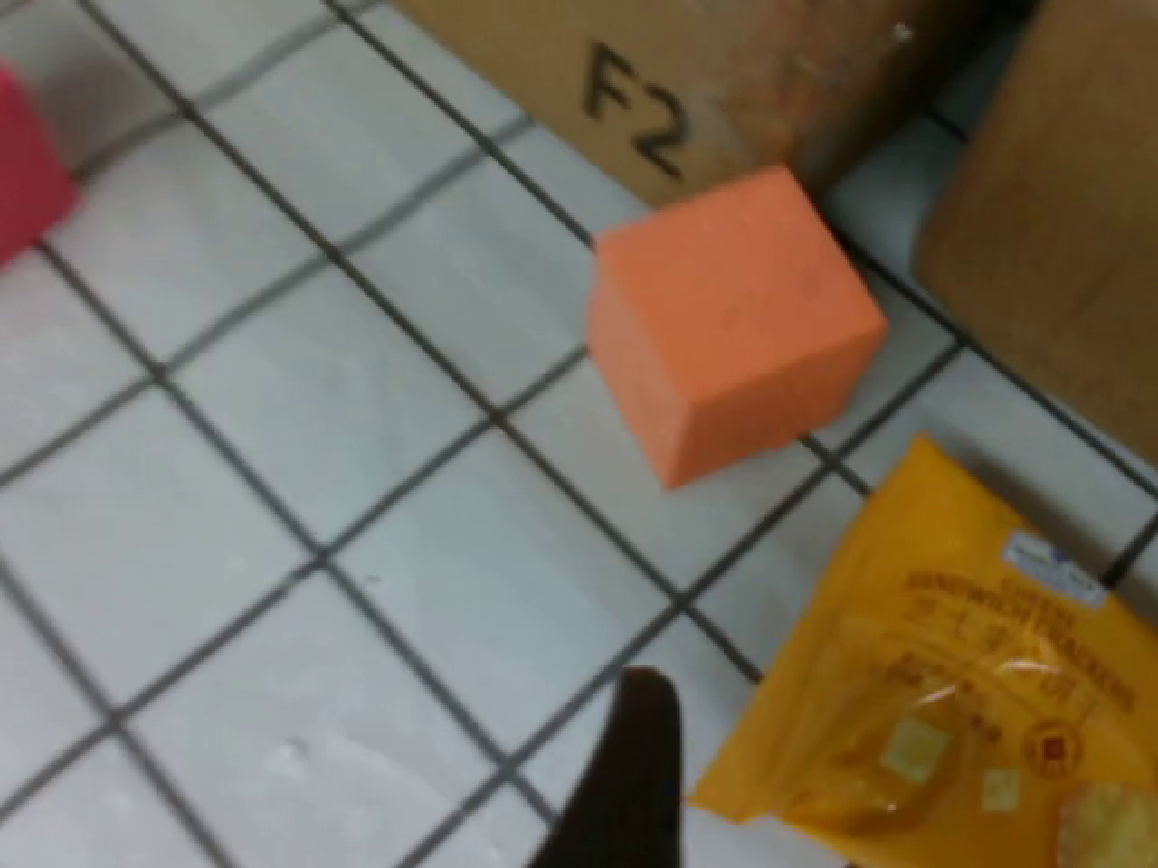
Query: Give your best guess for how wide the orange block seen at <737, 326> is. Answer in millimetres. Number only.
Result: 46
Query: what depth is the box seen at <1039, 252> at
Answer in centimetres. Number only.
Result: 18.1
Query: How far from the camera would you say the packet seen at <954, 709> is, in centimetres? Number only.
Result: 15.1
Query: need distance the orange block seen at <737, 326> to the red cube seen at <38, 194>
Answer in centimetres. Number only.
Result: 12.7
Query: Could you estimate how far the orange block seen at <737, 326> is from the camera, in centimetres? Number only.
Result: 16.7
